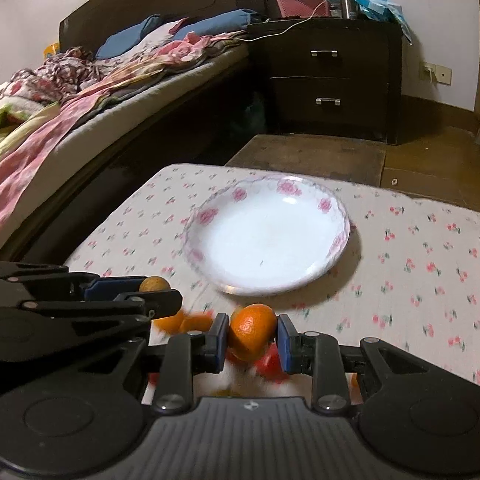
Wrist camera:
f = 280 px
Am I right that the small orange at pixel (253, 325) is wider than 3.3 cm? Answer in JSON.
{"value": false}
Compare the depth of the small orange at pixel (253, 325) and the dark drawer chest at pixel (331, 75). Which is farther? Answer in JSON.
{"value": "dark drawer chest"}
